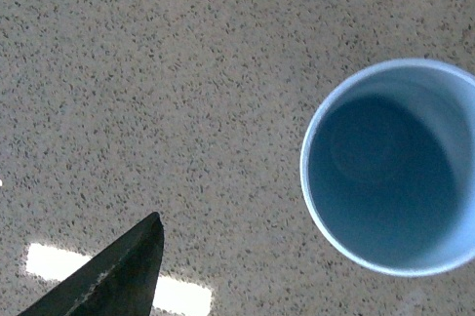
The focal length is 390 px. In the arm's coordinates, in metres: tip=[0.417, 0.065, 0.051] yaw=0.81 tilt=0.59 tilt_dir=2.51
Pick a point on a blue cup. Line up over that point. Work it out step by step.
Blue cup: pixel (413, 153)
Spot straight below the gripper: (315, 211)
Gap right in the picture: about 0.060 m
Gap up in the picture: about 0.025 m
Picture right, in the arm's axes = (cos(yaw), sin(yaw)) = (cos(0.81), sin(0.81)) = (0.689, 0.724)
Picture up, in the arm's axes = (-sin(yaw), cos(yaw)) = (-0.724, 0.689)
Move = gap right * picture right + gap up * picture up = 0.060 * (0.689, 0.724) + 0.025 * (-0.724, 0.689) = (0.023, 0.061) m
Goal = tip + move = (0.417, 0.065) + (0.023, 0.061) = (0.440, 0.126) m
Length of the move = sqrt(0.023^2 + 0.061^2) = 0.065 m
Already lined up (within 0.02 m)? 0.065 >= 0.02, so no
